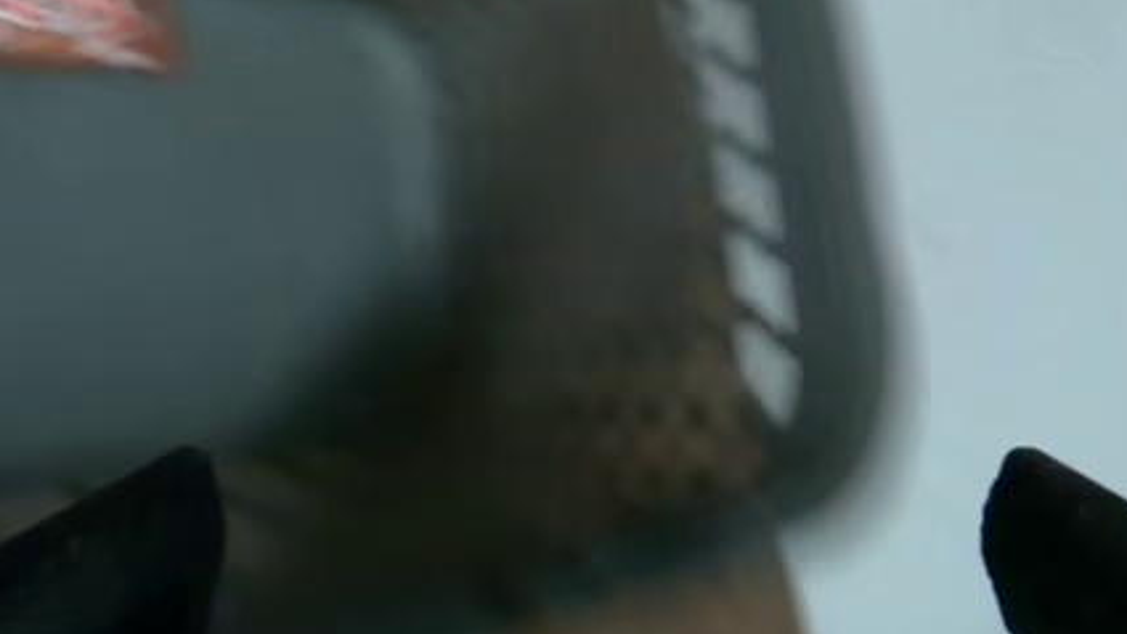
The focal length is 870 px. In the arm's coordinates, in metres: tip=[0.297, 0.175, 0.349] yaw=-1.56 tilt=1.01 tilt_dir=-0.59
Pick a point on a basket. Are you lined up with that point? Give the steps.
Basket: pixel (441, 258)
Going straight down, the gripper lands at: (25, 474)
Error right in the picture: about 0.173 m
Error up in the picture: about 0.113 m
Picture right, in the arm's axes = (cos(yaw), sin(yaw)) = (cos(-1.56), sin(-1.56)) = (0.011, -1.000)
Picture up, in the arm's axes = (-sin(yaw), cos(yaw)) = (1.000, 0.011)
Move = error right * picture right + error up * picture up = 0.173 * (0.011, -1.000) + 0.113 * (1.000, 0.011) = (0.115, -0.172) m
New position = tip + move = (0.297, 0.175) + (0.115, -0.172) = (0.412, 0.003) m
Length of the move = sqrt(0.115^2 + (-0.172)^2) = 0.207 m
Lined up (within 0.02 m)? 0.207 >= 0.02, so no
